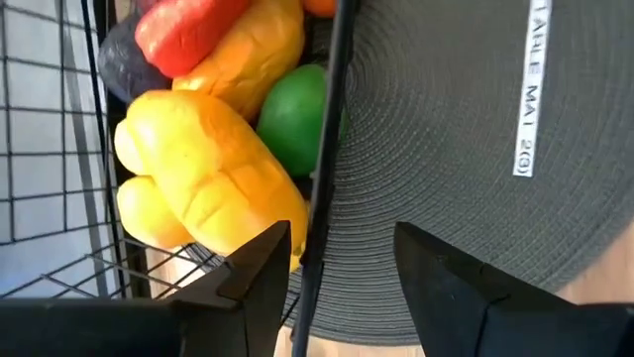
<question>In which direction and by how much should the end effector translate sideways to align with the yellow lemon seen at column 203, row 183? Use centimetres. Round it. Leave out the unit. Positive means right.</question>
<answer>-6</answer>
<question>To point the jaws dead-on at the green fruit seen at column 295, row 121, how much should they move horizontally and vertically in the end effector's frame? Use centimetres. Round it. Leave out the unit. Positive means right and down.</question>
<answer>[-2, -3]</answer>
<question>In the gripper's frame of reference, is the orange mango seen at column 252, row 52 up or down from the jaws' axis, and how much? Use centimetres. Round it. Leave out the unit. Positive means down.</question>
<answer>-6</answer>
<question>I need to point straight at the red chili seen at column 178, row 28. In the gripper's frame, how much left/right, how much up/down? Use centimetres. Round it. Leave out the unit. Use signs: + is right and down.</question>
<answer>[-8, -7]</answer>
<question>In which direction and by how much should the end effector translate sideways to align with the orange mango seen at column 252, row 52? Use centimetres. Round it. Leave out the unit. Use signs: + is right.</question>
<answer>-5</answer>
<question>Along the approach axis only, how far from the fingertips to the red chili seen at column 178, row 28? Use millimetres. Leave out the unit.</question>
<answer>75</answer>
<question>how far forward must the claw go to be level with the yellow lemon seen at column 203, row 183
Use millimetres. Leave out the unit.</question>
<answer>45</answer>
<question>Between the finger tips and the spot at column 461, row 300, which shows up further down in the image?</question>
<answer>the spot at column 461, row 300</answer>
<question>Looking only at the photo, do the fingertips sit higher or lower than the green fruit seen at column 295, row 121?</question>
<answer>lower</answer>
